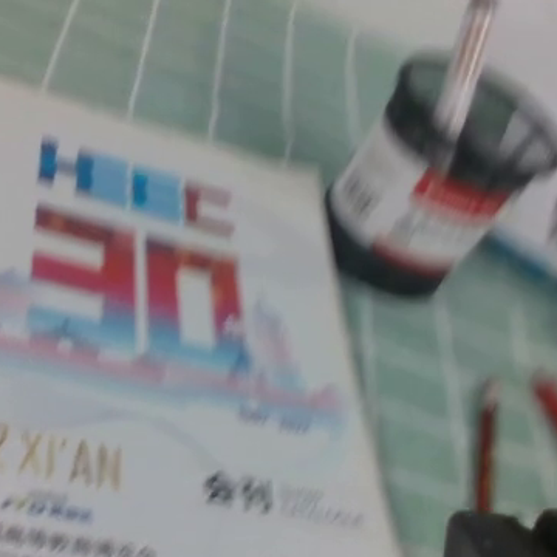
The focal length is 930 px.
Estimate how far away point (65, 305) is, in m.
0.389
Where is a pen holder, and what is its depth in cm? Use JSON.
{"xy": [416, 197], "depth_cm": 46.2}
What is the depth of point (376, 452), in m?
0.425
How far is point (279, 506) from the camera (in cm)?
36.2
